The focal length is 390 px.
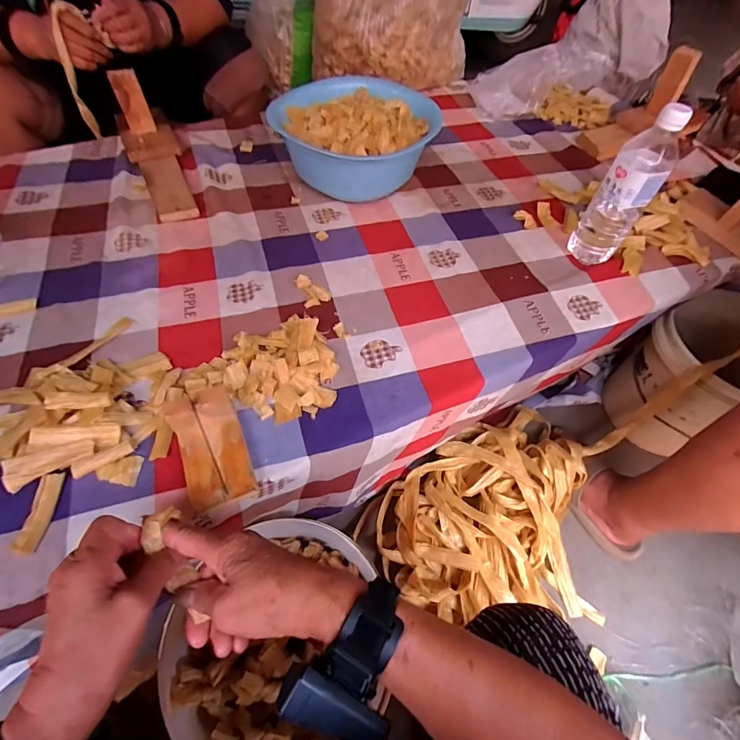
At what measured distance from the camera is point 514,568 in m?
0.652

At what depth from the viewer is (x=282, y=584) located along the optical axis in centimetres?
26.4

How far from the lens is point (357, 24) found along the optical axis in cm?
82.0

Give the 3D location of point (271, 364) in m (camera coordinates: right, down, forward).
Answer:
(-0.117, -0.006, 0.462)

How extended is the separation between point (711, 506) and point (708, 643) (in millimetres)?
355

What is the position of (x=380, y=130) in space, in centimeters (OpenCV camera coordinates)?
(1.8, -39.3, 63.9)

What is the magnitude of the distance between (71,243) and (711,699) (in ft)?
3.996

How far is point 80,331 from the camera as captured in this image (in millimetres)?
502

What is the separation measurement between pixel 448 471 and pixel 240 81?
0.994 m

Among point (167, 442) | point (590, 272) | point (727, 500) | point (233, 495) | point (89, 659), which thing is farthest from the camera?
point (590, 272)

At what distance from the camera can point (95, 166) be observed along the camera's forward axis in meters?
0.734

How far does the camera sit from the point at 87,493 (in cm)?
39.0

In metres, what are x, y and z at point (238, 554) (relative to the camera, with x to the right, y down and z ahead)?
(-0.095, 0.133, 0.281)

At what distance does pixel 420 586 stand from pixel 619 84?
1.828 metres

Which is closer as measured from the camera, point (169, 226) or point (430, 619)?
point (430, 619)

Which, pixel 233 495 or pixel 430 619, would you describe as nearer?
pixel 430 619

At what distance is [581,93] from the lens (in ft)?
3.066

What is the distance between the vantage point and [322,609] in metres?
0.259

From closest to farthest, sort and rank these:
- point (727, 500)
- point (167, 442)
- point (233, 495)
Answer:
point (233, 495) → point (167, 442) → point (727, 500)

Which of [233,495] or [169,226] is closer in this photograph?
[233,495]

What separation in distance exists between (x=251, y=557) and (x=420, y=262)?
1.541 ft

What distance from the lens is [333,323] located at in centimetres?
52.2

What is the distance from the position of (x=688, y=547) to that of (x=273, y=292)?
0.887 meters
